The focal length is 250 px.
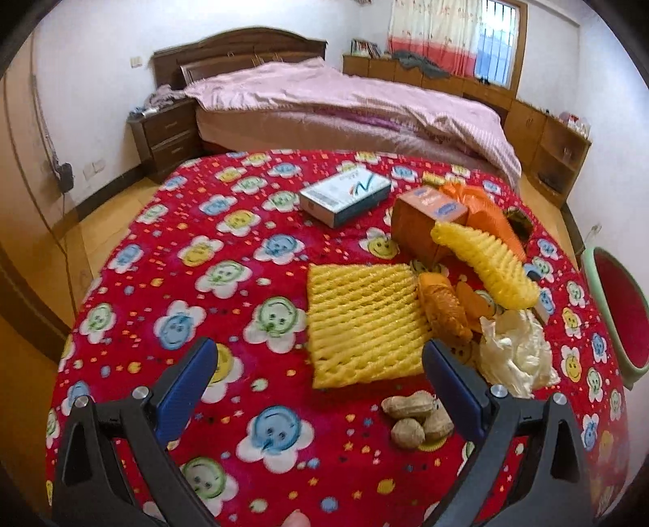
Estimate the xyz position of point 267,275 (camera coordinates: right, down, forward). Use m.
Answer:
(-0.041, 0.006, 0.185)

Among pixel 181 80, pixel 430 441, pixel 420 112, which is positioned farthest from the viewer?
pixel 181 80

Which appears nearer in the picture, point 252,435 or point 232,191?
point 252,435

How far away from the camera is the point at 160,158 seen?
1.303 metres

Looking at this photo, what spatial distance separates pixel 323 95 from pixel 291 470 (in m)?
1.290

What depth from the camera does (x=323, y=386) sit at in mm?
114

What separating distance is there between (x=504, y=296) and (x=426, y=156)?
82.9 centimetres

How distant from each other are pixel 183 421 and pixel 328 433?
78 millimetres

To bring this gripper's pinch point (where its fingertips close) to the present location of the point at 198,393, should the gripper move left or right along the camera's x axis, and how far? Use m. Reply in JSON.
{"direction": "left", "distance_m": 0.050}

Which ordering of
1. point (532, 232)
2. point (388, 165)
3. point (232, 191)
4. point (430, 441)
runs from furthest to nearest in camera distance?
1. point (388, 165)
2. point (232, 191)
3. point (532, 232)
4. point (430, 441)

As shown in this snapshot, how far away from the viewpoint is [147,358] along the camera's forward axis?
134 millimetres

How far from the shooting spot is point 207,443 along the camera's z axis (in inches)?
4.08

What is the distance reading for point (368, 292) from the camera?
155 mm

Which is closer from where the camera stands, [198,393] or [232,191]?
[198,393]

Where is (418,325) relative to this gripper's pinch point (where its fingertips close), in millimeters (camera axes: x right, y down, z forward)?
(59, 0, 11)

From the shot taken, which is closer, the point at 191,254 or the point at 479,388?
the point at 479,388

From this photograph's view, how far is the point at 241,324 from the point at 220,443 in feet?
0.263

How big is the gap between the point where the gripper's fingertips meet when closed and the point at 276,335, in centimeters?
3.8

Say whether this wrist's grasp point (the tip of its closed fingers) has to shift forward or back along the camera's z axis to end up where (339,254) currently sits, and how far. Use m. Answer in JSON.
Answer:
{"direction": "forward", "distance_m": 0.072}

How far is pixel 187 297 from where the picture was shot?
170mm

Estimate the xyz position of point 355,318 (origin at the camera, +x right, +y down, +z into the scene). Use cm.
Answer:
(2.0, 2.9, 14.1)

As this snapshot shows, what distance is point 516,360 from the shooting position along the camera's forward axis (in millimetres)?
100

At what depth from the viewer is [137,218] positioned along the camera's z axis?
0.795 ft

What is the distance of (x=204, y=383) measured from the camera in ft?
0.296

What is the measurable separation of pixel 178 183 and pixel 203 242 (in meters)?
0.156

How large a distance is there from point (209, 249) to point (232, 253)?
2.4cm

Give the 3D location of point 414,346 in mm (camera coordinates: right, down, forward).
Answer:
(53, 45, 132)
